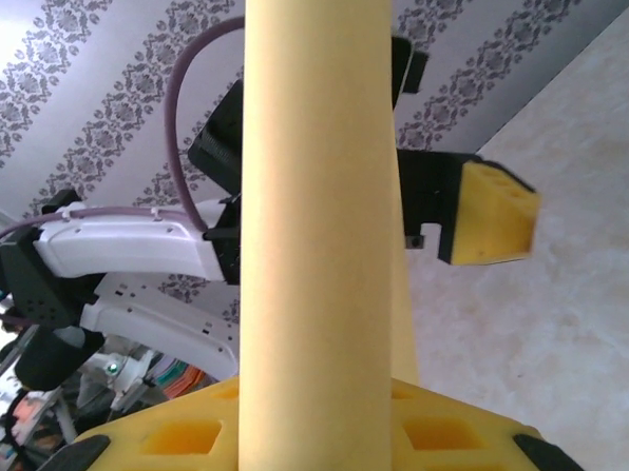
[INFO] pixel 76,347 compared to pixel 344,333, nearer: Pixel 344,333.
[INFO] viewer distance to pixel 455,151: 75 centimeters.
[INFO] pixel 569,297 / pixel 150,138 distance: 62 centimeters.
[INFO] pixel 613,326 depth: 35 centimeters.
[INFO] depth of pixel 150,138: 67 centimeters.
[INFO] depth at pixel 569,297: 40 centimeters.
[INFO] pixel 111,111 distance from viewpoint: 65 centimeters.
